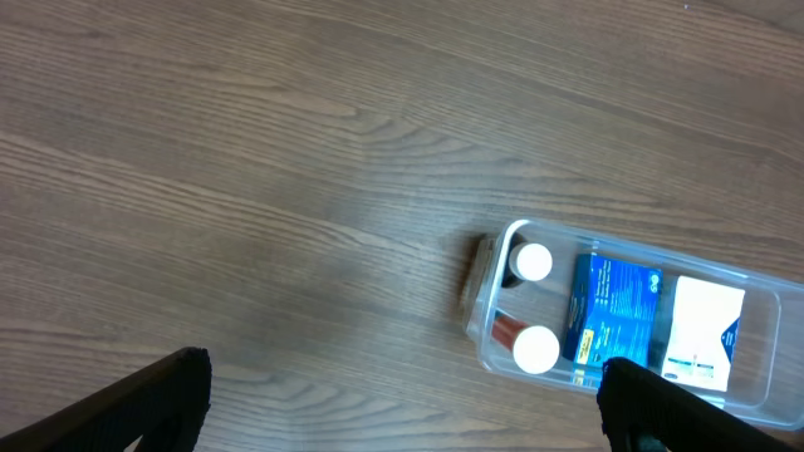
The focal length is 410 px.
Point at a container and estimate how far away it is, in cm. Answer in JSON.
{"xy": [763, 396], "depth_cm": 46.9}
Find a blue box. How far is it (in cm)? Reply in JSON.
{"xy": [616, 284], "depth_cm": 41.4}
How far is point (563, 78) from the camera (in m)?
0.457
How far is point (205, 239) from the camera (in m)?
0.398
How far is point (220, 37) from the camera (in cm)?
41.0
